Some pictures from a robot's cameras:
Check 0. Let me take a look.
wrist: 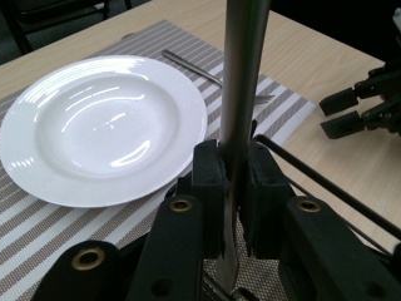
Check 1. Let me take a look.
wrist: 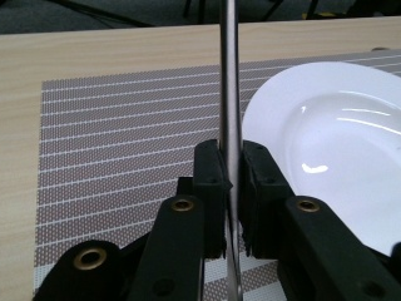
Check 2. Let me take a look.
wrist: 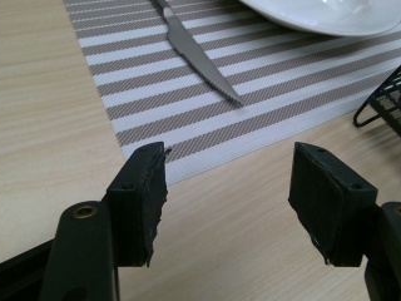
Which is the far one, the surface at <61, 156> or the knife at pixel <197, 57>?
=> knife at pixel <197, 57>
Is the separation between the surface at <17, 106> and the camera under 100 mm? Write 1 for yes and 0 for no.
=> 0
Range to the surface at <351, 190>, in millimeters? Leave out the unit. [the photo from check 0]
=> 290
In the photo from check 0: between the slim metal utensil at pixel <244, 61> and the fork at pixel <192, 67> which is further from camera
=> fork
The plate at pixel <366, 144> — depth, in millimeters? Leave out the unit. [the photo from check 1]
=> 227
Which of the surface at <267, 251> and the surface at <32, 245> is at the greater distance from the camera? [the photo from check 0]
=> surface at <32, 245>
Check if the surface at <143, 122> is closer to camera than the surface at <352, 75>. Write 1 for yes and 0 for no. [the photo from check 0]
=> 1
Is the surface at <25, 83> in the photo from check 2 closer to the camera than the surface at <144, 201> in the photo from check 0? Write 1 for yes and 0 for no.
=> 1
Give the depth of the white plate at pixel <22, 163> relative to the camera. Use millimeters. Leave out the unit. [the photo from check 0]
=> 254
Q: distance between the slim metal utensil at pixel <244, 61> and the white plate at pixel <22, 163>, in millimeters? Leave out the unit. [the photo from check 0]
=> 259
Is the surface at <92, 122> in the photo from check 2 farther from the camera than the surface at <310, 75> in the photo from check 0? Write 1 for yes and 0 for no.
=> 0
